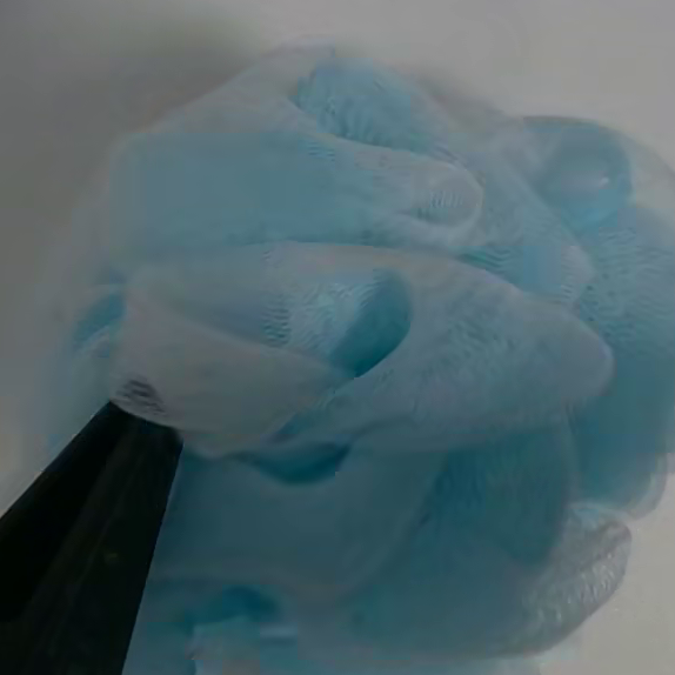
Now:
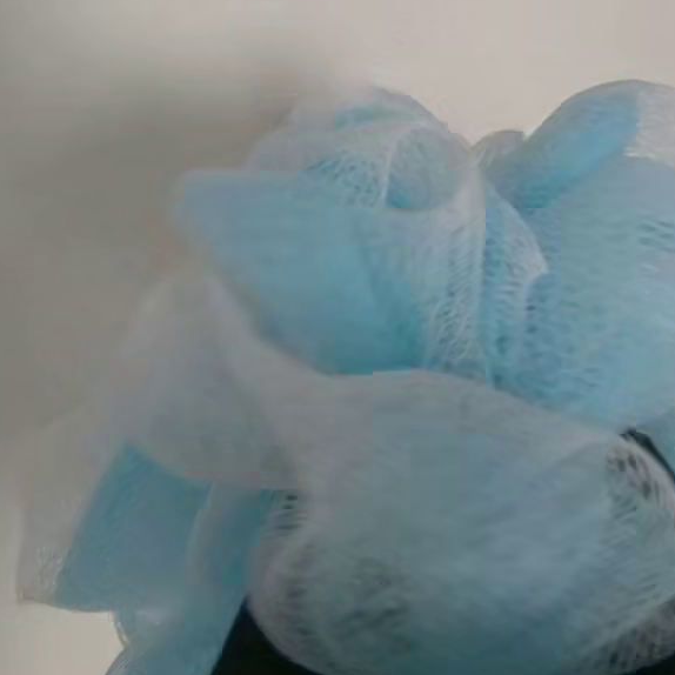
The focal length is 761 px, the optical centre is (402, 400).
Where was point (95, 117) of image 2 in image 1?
out of view
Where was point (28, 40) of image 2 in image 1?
out of view
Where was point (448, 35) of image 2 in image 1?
out of view
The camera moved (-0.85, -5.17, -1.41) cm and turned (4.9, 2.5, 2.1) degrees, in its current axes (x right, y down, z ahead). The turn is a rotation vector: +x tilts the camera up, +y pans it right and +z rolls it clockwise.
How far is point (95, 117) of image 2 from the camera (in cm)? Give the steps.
Same point in image 1: out of view, so can't triangulate
Depth ≈ 22.7 cm
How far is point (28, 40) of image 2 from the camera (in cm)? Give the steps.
Same point in image 1: out of view, so can't triangulate
Depth ≈ 22.5 cm
